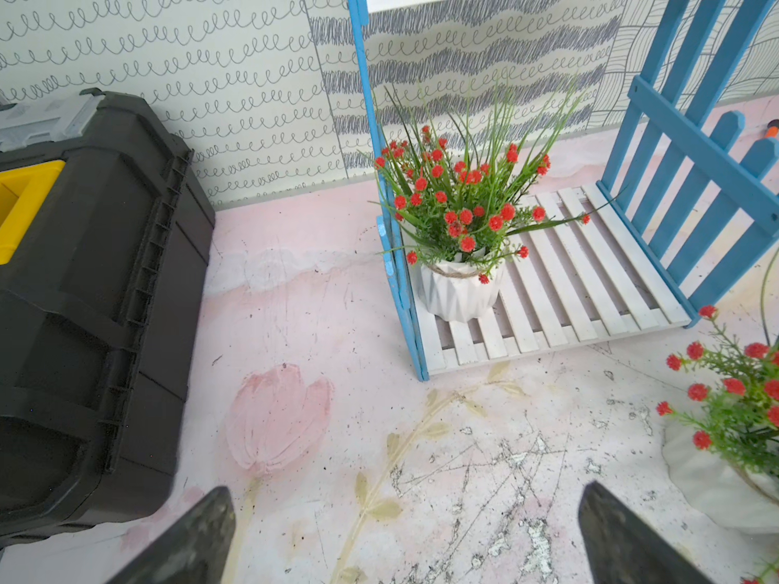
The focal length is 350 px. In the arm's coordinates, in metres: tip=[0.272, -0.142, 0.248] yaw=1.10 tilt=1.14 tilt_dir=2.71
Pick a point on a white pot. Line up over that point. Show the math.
White pot: pixel (747, 509)
Going straight down, the gripper lands at: (433, 568)
Offset right in the image ≈ 0.223 m
Offset up in the image ≈ 0.028 m
Image right, in the arm's axes = (cos(yaw), sin(yaw)) = (cos(1.10), sin(1.10)) = (0.454, 0.891)
Image up, in the arm's axes = (-sin(yaw), cos(yaw)) = (-0.891, 0.454)
Move = offset right × image right + offset up × image up = 0.223 × (0.454, 0.891) + 0.028 × (-0.891, 0.454) = (0.076, 0.211) m
New position = tip + move = (0.272, -0.142) + (0.076, 0.211) = (0.348, 0.069) m
Distance to move = √(0.076² + 0.211²) = 0.224 m
Already lined up (within 0.02 m)? 0.224 ≥ 0.02, so no
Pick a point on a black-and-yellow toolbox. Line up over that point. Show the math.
Black-and-yellow toolbox: pixel (63, 215)
Going straight down, the gripper lands at: (433, 568)
Offset right in the image ≈ -0.283 m
Offset up in the image ≈ 0.210 m
Image right, in the arm's axes = (cos(yaw), sin(yaw)) = (cos(1.10), sin(1.10)) = (0.454, 0.891)
Image up, in the arm's axes = (-sin(yaw), cos(yaw)) = (-0.891, 0.454)
Move = offset right × image right + offset up × image up = -0.283 × (0.454, 0.891) + 0.210 × (-0.891, 0.454) = (-0.316, -0.157) m
New position = tip + move = (0.272, -0.142) + (-0.316, -0.157) = (-0.044, -0.299) m
Distance to move = √((-0.316)² + (-0.157)²) = 0.353 m
Already lined up (within 0.02 m)? 0.353 ≥ 0.02, so no
